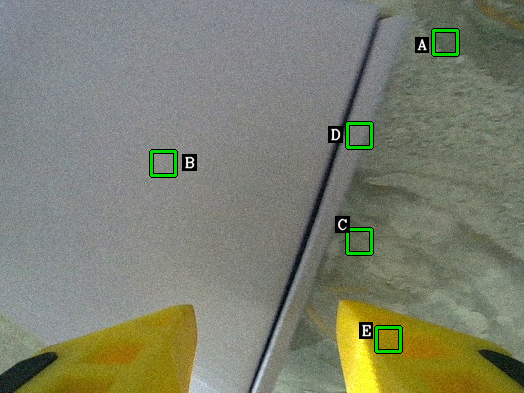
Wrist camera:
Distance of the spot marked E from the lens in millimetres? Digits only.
69

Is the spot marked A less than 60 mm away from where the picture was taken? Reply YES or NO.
NO

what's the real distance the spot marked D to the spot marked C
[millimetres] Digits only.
45

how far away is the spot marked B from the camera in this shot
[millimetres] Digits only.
150

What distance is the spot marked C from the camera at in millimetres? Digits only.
139

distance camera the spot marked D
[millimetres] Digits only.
133

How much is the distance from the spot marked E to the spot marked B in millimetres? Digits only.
119

